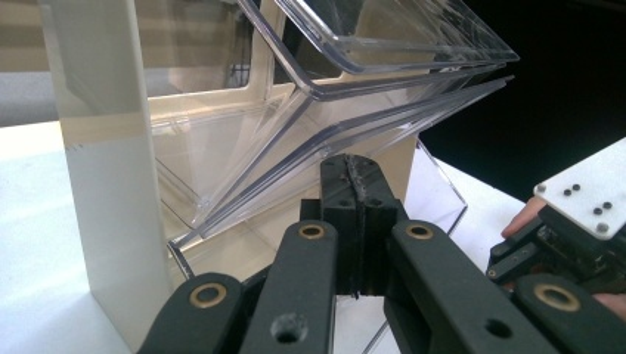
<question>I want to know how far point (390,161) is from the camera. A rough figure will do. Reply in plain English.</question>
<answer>333 mm, roughly.</answer>
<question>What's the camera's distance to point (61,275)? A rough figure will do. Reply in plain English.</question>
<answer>About 227 mm from the camera.</answer>
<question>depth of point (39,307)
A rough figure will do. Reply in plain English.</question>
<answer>Roughly 206 mm.</answer>
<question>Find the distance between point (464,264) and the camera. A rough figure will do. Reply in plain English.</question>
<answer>Point (464,264) sits about 63 mm away.</answer>
